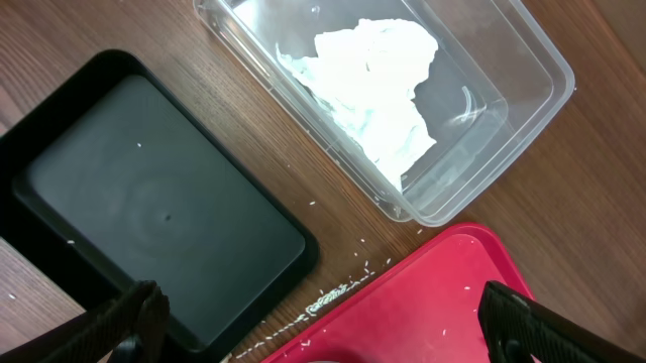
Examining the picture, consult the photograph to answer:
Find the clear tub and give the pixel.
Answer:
(505, 112)

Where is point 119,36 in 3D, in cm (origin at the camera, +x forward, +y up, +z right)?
(31.5, 14.2, -19.9)

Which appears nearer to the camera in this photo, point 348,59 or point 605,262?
point 348,59

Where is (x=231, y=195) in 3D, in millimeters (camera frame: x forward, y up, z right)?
(332, -13, -93)

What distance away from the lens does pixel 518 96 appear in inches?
13.49

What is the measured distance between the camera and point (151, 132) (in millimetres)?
319

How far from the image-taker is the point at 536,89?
0.30 metres

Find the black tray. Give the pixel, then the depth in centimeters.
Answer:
[152, 203], 32.2 centimeters

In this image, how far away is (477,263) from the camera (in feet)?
1.22

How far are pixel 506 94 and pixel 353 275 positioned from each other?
0.26 meters

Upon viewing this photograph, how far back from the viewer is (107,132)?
314mm

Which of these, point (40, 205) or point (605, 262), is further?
point (605, 262)

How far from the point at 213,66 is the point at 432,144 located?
0.794ft

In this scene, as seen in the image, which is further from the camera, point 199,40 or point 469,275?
point 469,275

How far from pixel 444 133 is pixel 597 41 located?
0.23m

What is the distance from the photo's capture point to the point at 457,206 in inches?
10.22

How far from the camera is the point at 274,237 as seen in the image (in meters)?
0.34

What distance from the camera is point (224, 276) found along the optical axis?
33.3cm

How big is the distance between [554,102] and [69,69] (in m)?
0.44
